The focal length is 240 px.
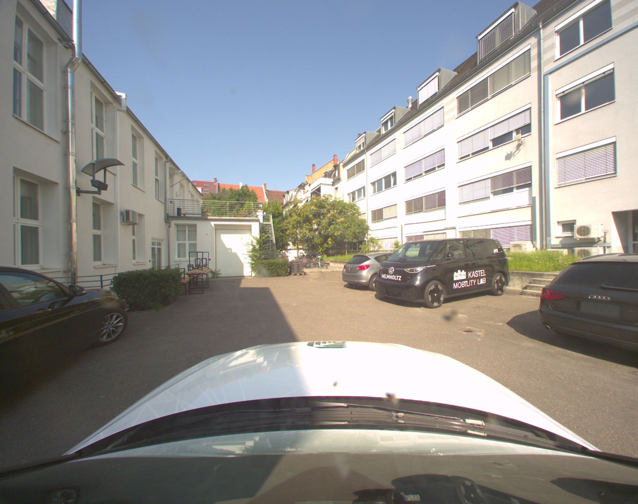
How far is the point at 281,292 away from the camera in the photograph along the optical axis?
9.03m

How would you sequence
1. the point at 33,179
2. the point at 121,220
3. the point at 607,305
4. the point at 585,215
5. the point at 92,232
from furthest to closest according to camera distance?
the point at 585,215 > the point at 121,220 > the point at 92,232 > the point at 33,179 > the point at 607,305

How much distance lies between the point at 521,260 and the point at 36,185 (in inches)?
631

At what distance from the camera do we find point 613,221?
10.2m

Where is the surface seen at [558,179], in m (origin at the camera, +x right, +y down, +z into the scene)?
(11.44, -3.42, 11.61)

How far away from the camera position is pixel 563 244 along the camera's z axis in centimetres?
1141

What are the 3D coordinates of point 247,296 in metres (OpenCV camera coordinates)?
(-2.58, 1.56, 8.12)

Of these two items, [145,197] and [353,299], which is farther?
[145,197]

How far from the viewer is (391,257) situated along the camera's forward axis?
7635 millimetres

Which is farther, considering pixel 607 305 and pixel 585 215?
pixel 585 215

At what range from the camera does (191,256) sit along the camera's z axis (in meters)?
16.3

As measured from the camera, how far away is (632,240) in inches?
437

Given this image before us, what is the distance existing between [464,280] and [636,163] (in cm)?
970

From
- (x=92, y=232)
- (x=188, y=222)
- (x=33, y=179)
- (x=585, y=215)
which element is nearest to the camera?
(x=33, y=179)

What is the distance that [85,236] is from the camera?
7765 millimetres

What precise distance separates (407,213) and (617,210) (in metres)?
12.3

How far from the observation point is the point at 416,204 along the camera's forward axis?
65.8ft

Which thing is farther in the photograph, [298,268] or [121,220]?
[298,268]

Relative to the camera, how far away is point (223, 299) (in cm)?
762

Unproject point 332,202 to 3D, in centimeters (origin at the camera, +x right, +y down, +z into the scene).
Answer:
(98, -523, 2645)

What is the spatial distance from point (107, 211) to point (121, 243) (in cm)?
134

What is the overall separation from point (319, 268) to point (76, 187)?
1525 cm

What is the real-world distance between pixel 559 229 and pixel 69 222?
19591 millimetres
